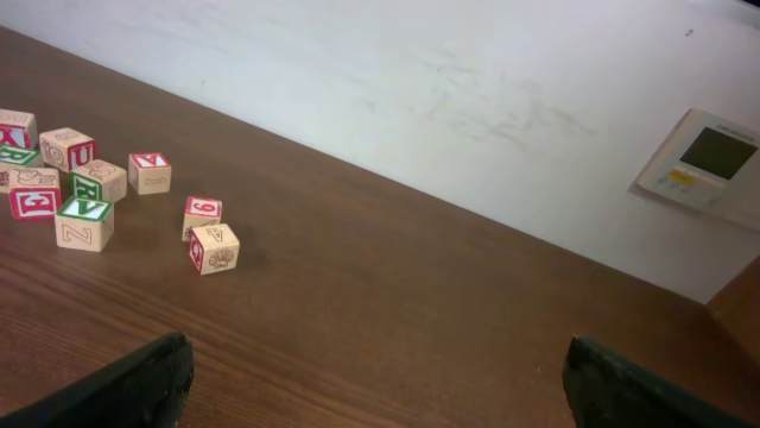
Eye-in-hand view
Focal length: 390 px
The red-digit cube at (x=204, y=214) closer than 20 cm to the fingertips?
no
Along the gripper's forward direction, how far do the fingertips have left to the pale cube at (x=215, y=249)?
That'd be 205 mm.
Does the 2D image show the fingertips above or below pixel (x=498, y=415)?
In the 2D image, the fingertips are above pixel (x=498, y=415).
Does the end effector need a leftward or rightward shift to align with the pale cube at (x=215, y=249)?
That's left.
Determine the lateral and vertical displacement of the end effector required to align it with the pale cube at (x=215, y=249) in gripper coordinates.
The in-plane displacement from the gripper axis to the pale cube at (x=215, y=249) amounts to 135 mm to the left and 89 mm down.
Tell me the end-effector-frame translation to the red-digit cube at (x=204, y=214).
Go 157 mm to the left, 75 mm down and 243 mm forward.
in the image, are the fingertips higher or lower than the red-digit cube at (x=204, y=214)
The fingertips are lower in the image.
